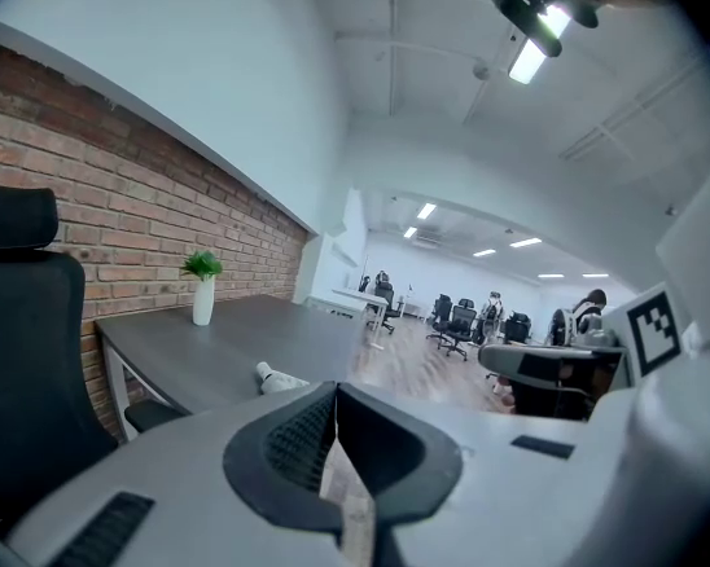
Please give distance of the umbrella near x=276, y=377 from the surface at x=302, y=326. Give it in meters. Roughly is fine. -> 0.58 meters.
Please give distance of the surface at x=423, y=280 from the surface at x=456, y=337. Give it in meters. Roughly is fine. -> 2.51 meters.
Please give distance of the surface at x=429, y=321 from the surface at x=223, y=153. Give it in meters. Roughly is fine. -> 6.40 meters.
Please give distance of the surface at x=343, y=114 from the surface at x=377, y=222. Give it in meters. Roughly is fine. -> 4.19 meters.
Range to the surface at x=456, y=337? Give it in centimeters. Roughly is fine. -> 387 centimeters.
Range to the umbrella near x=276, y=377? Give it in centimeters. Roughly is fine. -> 42 centimeters.
